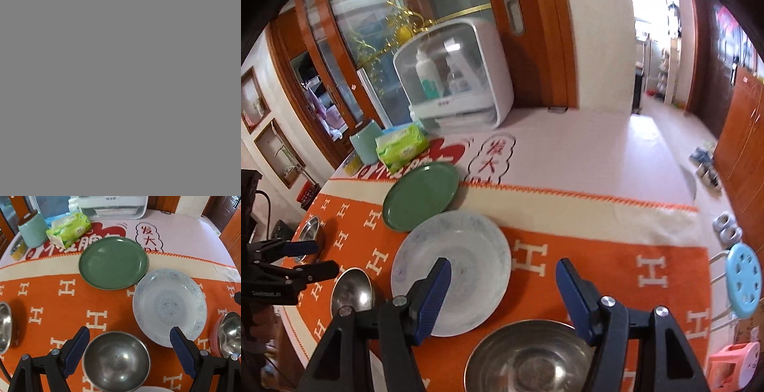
From the camera, how far is the steel bowl at (117, 361)?
Options: 178mm | 298mm
178mm
Check: the table at (53, 305) nearer than 150mm to camera?
Options: Yes | No
No
How much distance separates the camera from the spot at pixel (112, 234)?
Options: 200mm | 356mm
356mm
